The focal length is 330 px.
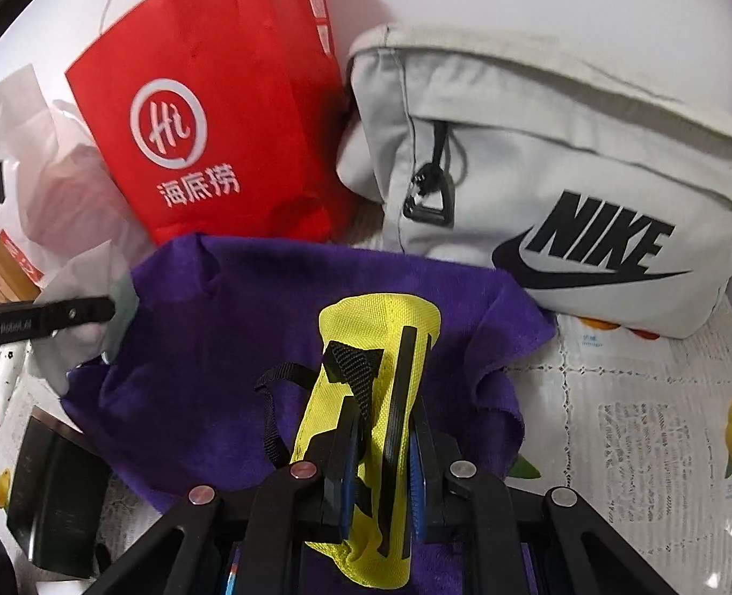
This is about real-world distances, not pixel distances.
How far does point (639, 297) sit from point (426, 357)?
6.68 inches

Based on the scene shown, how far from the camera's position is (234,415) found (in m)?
0.198

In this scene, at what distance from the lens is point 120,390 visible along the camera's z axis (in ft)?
0.730

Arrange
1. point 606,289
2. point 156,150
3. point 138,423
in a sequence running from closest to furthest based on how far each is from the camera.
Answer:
1. point 606,289
2. point 138,423
3. point 156,150

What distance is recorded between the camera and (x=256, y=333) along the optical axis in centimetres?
24.3

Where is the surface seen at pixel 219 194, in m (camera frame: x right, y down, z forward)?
(-0.128, -0.091, 0.260)

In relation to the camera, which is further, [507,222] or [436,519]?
[507,222]

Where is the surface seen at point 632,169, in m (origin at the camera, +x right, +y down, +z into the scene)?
(0.148, -0.077, 0.132)

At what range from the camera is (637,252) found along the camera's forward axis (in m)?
0.148

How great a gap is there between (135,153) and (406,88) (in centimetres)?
24.7

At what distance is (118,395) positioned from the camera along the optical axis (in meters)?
0.219

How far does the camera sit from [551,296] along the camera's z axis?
19.4 cm

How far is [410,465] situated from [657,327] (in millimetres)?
224

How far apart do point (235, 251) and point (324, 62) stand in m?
0.184

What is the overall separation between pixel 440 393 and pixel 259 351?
0.433ft

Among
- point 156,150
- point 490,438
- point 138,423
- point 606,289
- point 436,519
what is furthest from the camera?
point 156,150

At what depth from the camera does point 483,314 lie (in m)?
0.197

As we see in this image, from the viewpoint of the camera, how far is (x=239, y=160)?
23.3 cm

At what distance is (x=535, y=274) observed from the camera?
0.186 metres

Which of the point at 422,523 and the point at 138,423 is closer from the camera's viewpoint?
the point at 422,523

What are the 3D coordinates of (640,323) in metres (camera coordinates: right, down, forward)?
(0.199, 0.015, 0.180)

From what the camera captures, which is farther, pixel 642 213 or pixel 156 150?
pixel 156 150

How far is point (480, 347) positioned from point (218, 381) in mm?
180
